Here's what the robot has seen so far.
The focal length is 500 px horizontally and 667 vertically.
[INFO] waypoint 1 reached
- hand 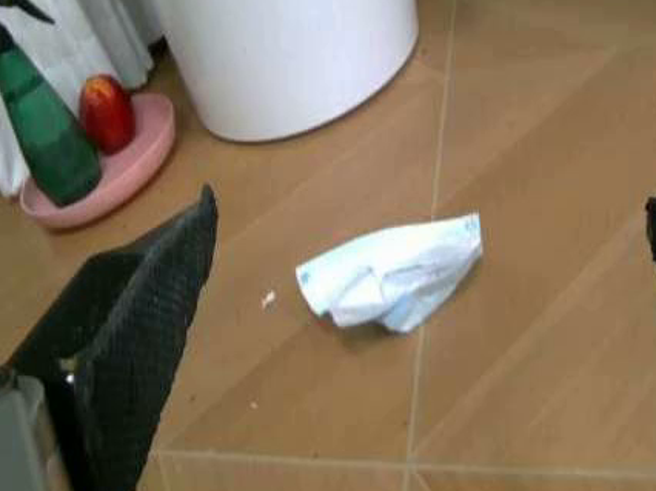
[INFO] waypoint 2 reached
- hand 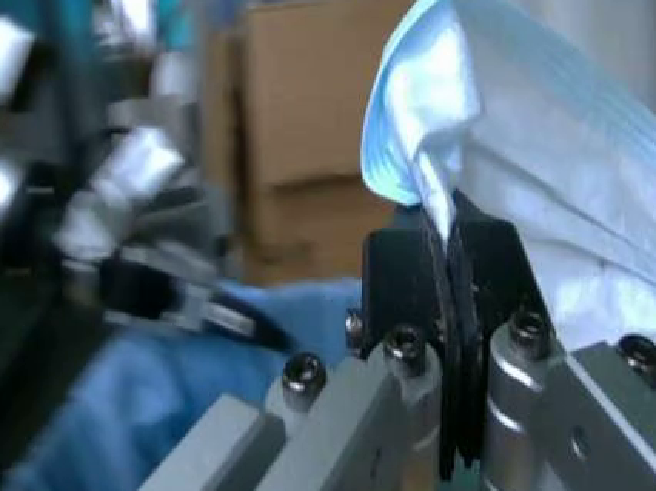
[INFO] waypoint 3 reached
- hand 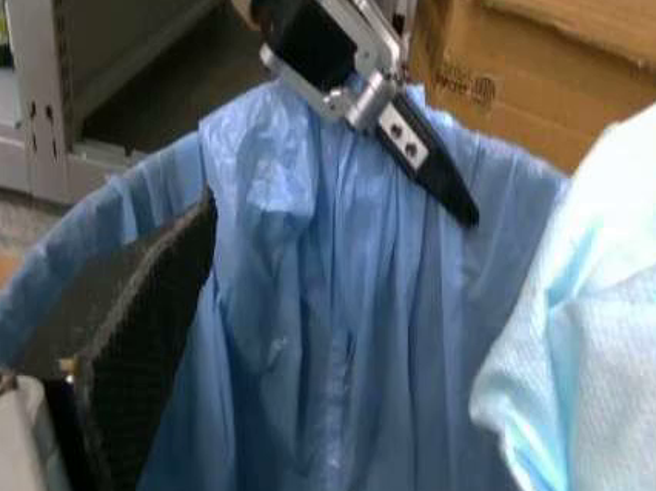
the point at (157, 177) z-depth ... 22.8 cm.
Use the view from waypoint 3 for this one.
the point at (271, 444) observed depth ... 28.8 cm.
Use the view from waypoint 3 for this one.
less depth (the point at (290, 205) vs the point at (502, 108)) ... The point at (290, 205).
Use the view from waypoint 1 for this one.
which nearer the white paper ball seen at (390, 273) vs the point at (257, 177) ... The white paper ball seen at (390, 273).
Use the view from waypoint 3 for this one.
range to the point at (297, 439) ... 29.0 cm.
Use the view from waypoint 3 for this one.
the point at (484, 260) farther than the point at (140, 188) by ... 3.7 cm.
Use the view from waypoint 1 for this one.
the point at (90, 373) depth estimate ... 7.8 cm.
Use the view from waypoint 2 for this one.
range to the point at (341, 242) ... 70.4 cm.
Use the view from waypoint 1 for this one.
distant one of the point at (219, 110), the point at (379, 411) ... The point at (219, 110).
